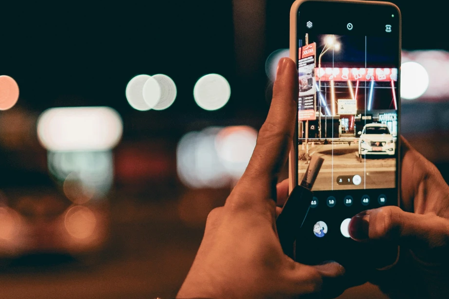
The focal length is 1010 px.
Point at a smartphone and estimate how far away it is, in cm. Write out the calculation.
Location: (346, 123)
Edges: (346, 1), (346, 265)
Apparent size = 265 - 1 = 264 px
Actual size ≈ 15.3 cm
Depth = focal length * actual size / apparent size = 1010 * 15.3 / 264 = 58.5 cm
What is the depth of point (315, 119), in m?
0.567
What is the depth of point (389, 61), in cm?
61.0
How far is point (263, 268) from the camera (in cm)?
48.8
